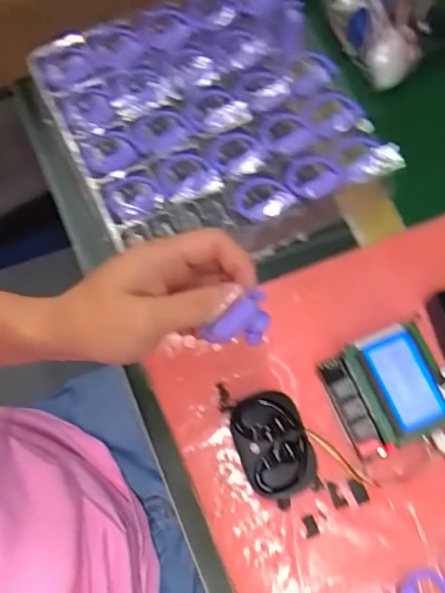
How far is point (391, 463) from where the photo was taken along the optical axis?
1.336 ft

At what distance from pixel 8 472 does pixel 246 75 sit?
0.402 meters

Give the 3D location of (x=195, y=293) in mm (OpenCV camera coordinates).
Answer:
(-15, 2, 332)

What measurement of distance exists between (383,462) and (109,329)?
0.821 feet

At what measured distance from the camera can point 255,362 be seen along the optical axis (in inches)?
17.90

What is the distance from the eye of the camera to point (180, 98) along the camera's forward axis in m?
0.496

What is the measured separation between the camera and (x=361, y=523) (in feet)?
1.288

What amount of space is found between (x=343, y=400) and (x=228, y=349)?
11.5 cm

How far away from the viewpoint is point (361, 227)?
1.668 feet

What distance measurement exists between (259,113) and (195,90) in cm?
5.9

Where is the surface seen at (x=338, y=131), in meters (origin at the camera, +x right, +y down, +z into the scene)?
(0.106, -0.139, 0.482)

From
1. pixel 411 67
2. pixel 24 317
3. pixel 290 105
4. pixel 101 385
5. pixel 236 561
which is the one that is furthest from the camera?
pixel 101 385

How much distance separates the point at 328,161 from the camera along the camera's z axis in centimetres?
46.7

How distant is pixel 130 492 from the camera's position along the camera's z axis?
1.768ft

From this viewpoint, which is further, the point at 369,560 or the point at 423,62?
the point at 423,62

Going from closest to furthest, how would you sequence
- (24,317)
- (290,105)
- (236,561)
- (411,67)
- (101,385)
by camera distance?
(24,317), (236,561), (290,105), (411,67), (101,385)

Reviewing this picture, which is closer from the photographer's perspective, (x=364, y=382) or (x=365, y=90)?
(x=364, y=382)

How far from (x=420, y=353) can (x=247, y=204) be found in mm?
195

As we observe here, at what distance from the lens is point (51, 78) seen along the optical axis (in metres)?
0.515

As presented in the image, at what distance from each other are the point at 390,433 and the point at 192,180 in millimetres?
269

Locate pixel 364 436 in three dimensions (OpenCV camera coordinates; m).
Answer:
(0.116, 0.116, 0.397)

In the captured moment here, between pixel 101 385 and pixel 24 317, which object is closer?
pixel 24 317

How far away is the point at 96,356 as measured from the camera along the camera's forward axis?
34.1 centimetres
